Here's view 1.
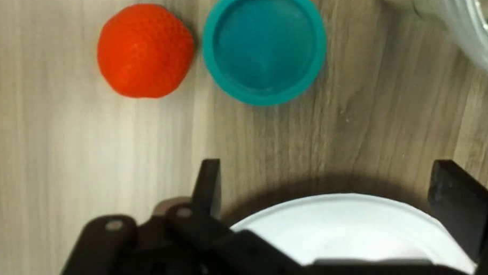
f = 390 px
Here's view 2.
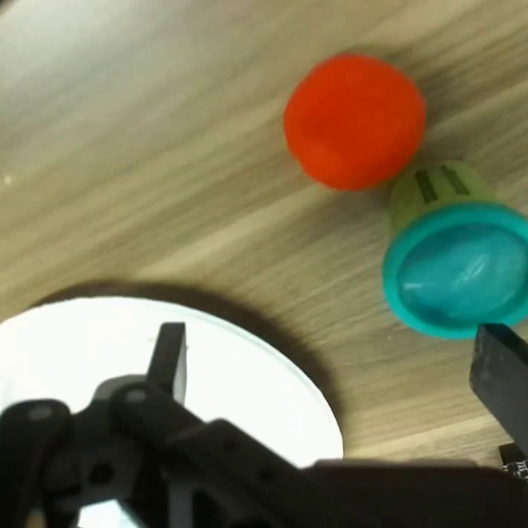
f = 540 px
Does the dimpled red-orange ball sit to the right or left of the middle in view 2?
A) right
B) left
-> A
